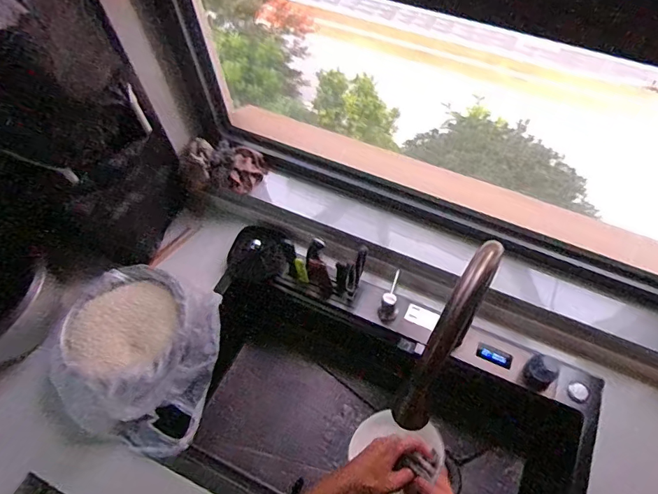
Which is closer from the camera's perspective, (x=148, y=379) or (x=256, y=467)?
(x=148, y=379)

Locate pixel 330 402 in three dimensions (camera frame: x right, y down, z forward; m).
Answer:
(0.004, 0.351, 0.996)

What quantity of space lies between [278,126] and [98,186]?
16.91 inches

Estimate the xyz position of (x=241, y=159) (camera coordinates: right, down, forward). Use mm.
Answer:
(-180, -182, 925)

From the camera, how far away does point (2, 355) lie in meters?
0.79

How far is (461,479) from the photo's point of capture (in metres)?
0.88

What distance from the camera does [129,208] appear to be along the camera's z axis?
0.88 m

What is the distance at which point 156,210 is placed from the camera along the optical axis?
94.3 centimetres

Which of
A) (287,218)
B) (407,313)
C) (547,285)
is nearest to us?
(407,313)

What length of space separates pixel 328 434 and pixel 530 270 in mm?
659

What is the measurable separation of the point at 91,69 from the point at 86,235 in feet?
1.11

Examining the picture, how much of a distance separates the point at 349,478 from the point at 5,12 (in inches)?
27.53

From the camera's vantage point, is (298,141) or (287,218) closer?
(287,218)

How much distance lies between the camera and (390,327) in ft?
2.81

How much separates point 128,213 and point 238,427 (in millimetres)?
506

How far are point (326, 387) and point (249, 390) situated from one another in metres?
0.17

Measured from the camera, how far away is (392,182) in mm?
1233

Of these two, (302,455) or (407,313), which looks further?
(302,455)

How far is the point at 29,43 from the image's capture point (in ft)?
1.85

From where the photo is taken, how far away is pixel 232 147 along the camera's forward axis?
36.03 inches

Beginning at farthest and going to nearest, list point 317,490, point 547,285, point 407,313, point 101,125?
point 547,285
point 407,313
point 101,125
point 317,490

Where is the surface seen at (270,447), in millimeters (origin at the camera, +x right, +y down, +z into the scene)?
(-126, 441, 978)

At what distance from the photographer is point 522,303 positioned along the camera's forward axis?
0.91 meters
